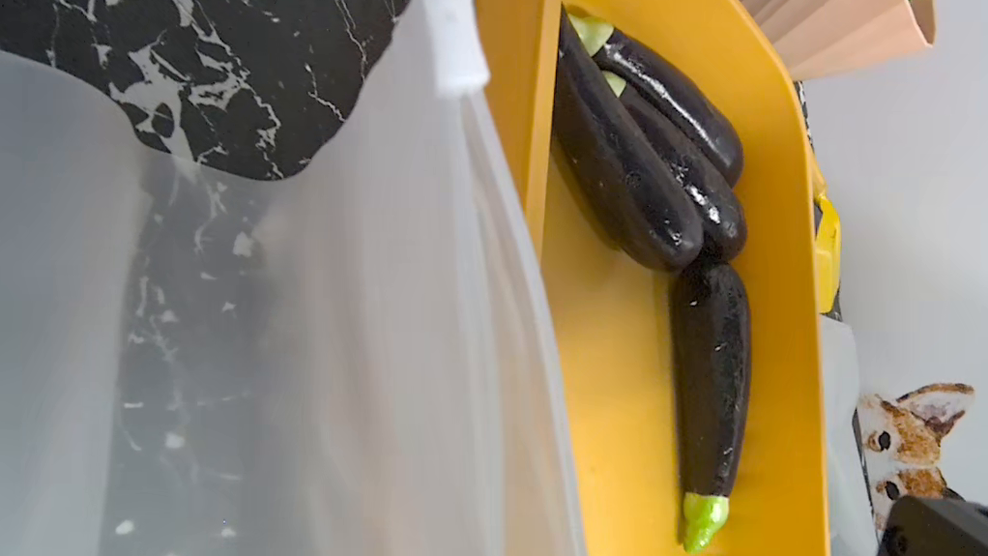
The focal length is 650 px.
The eggplant at x=712, y=345 is approximately 39 mm in width.
